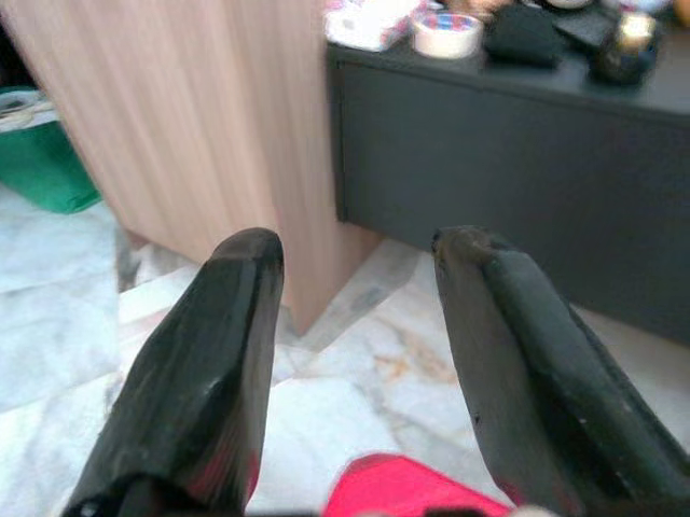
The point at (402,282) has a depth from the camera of 102.8 centimetres.
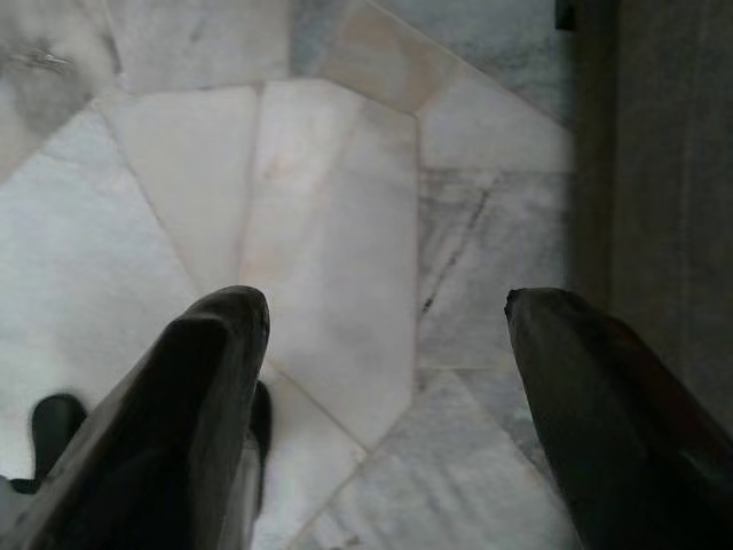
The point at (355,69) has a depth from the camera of 67.9 centimetres.
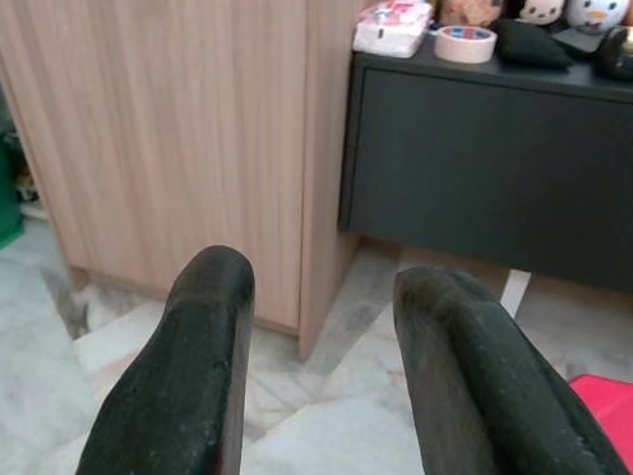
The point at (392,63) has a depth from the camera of 81.4 centimetres.
